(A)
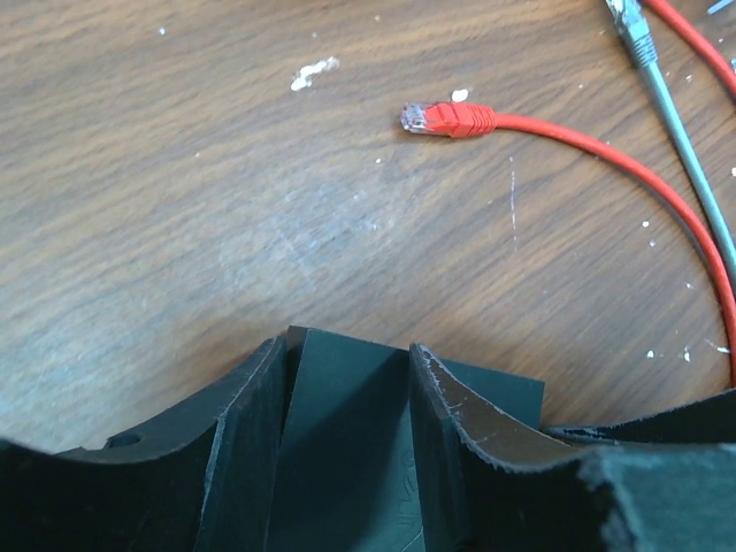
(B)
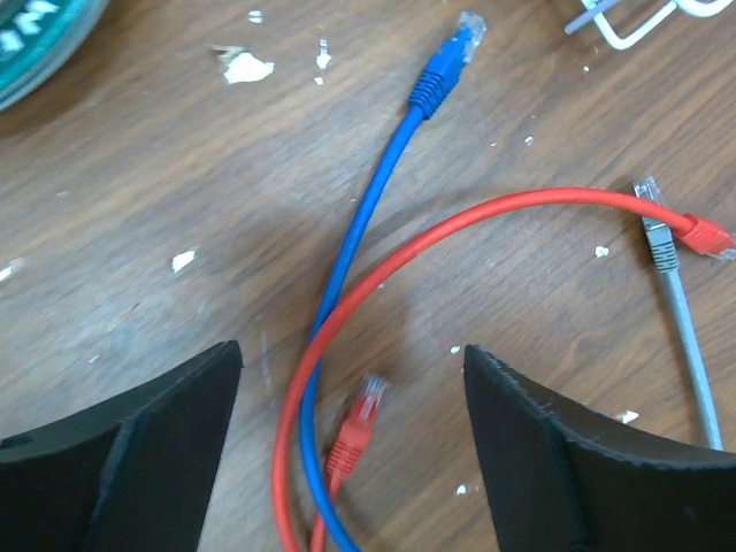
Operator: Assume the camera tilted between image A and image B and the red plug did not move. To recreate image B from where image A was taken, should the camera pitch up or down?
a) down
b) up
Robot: b) up
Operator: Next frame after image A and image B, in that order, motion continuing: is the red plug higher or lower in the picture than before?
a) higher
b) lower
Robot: b) lower
